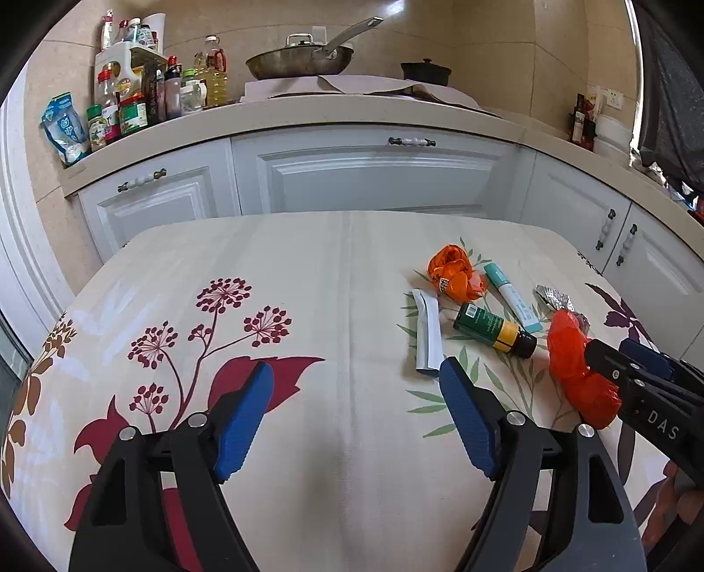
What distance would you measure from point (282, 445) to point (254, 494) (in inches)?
1.41

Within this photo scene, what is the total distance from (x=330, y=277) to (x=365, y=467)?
6.90 inches

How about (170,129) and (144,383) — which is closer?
(144,383)

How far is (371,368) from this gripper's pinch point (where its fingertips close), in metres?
0.054

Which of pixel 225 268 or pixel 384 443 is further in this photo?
pixel 225 268

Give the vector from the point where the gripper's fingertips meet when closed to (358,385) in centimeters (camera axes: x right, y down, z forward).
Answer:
(0.2, 2.4, 3.9)

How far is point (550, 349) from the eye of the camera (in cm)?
16.4

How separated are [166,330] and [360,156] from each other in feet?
1.684

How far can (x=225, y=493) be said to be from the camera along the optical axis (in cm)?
10.8

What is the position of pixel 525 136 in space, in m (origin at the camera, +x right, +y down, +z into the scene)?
(0.511, -0.479, 0.589)

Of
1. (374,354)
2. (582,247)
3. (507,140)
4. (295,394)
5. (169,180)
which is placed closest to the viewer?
(295,394)

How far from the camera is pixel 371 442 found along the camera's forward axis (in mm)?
140

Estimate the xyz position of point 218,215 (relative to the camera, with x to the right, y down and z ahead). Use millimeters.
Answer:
(-291, -170, 502)

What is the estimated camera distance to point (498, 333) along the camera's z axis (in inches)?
7.14

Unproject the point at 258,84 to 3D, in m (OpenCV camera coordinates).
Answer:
(-0.242, -0.525, 0.487)

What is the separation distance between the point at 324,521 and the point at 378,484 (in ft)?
0.120

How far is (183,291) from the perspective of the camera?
0.239m

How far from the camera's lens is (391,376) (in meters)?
0.175

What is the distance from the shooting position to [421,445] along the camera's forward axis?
0.450 ft

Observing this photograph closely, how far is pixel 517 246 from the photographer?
0.326 meters

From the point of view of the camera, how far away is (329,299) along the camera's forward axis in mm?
234

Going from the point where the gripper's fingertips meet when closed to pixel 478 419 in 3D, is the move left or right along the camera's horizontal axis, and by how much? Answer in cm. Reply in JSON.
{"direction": "right", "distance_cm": 4.0}

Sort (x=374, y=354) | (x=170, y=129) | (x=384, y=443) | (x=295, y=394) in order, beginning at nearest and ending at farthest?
(x=384, y=443)
(x=295, y=394)
(x=374, y=354)
(x=170, y=129)

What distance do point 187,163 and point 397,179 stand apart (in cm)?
46.9

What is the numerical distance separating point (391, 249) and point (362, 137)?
13.91 inches

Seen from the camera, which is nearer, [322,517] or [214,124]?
[322,517]

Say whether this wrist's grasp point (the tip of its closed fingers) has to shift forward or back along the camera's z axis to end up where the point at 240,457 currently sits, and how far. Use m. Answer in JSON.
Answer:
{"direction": "back", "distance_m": 0.059}
